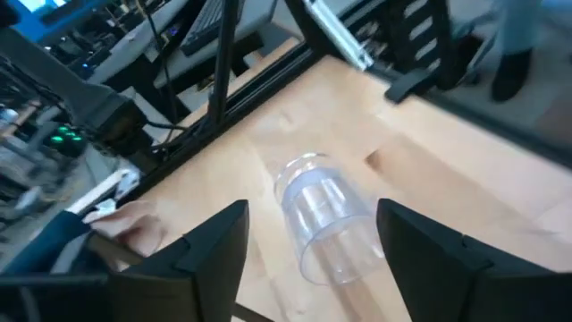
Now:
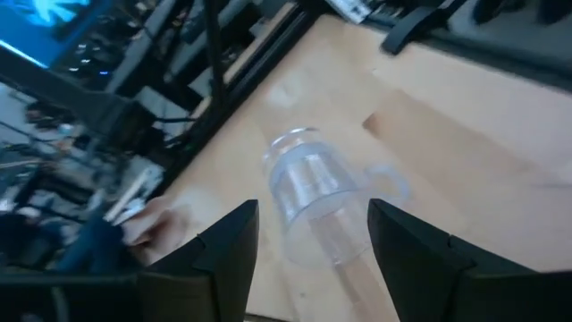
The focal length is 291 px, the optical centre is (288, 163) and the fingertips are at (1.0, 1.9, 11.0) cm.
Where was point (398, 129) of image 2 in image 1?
[399, 168]
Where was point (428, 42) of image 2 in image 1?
[429, 99]
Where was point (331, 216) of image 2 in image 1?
[335, 237]
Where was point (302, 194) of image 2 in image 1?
[319, 215]
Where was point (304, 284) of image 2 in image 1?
[302, 303]
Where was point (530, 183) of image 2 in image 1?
[514, 229]
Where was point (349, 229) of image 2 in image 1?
[349, 251]
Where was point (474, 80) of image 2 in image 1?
[469, 137]
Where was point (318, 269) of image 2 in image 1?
[318, 288]
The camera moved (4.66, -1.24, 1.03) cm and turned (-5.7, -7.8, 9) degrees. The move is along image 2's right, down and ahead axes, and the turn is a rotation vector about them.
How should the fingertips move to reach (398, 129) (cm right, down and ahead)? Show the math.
Match in image 1: (399, 168)
Lens distortion: small
With the camera's turn undone = (399, 168) rotated by (5.7, 7.8, -9) degrees = (445, 116)
Parallax in x = 445 - 398 = 47 px
Pixels from centre = 445 - 288 = 157 px
Depth = (focal length * move right - pixels from centre * move ahead) / parallax = (291 * 4.66 - 157 * 1.03) / 47 = (1356.06 - 161.71) / 47 = 1194.35 / 47 = 25.4 cm
Right of the camera = (x - centre x) * depth / focal length = (398 - 288) * 25.4 / 291 = 9.6 cm
Down from the camera = (y - centre y) * depth / focal length = (129 - 163) * 25.4 / 291 = -3.0 cm
Offset = (right, down, depth) - fingertips = (9.6, -3.0, 25.4) - (1.0, 1.9, 11.0) = (8.6, -4.9, 14.4) cm
If I closed now, would that point be between the fingertips? no
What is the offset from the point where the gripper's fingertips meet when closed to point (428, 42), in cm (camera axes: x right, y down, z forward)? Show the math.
Match in image 1: (429, 99)
Lens distortion: small
With the camera's turn undone = (429, 99) rotated by (5.7, 7.8, -9) degrees = (471, 34)
Parallax in x = 471 - 428 = 43 px
Pixels from centre = 471 - 288 = 183 px
Depth = (focal length * move right - pixels from centre * move ahead) / parallax = (291 * 4.66 - 183 * 1.03) / 43 = (1356.06 - 188.49) / 43 = 1167.57 / 43 = 27.2 cm
Right of the camera ≈ 13.3 cm
Down from the camera ≈ -11.5 cm
Offset = (right, down, depth) - fingertips = (13.3, -11.5, 27.2) - (1.0, 1.9, 11.0) = (12.3, -13.4, 16.2) cm
If I closed now, would that point be between the fingertips? no
